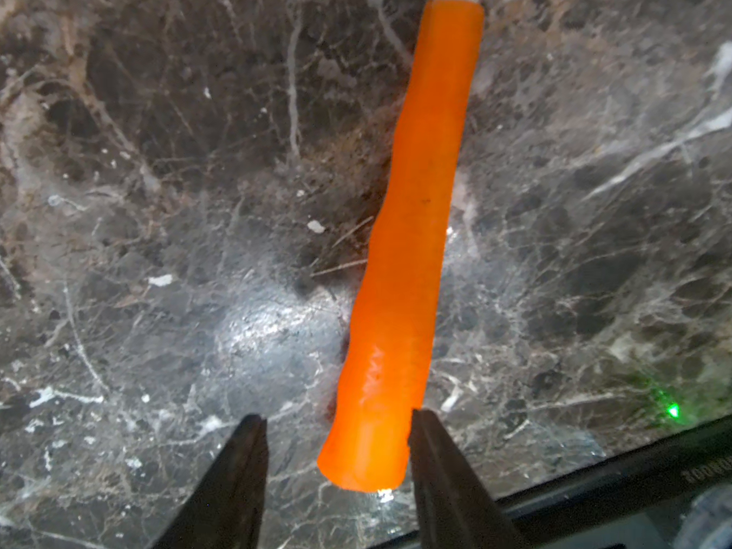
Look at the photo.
What horizontal-and-vertical displacement aligns the gripper with the orange sickle near (417, 215) (inches)?
0.8 inches right and 1.8 inches up

Give me the depth of the orange sickle near (417, 215). Measure in inches.
3.9 inches

